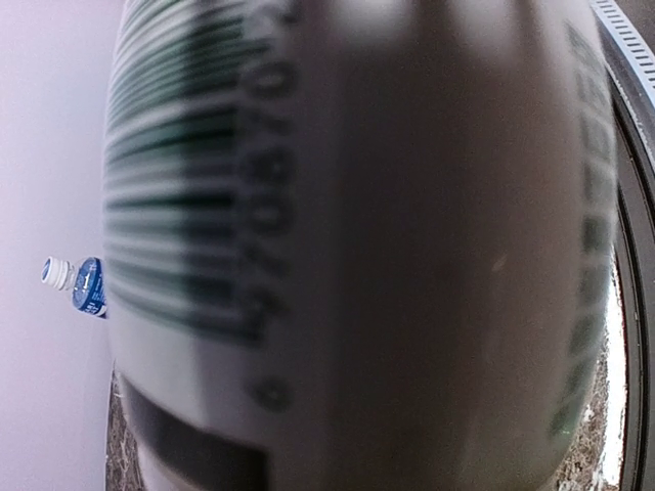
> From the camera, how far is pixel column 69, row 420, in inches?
17.9 in.
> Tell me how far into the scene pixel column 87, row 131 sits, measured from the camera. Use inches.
22.0 in.
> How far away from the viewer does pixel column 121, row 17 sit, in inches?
24.2 in.
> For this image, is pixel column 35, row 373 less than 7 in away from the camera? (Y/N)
N.
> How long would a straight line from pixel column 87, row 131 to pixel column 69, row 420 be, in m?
0.543 m.
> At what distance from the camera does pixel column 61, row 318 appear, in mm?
487 mm.
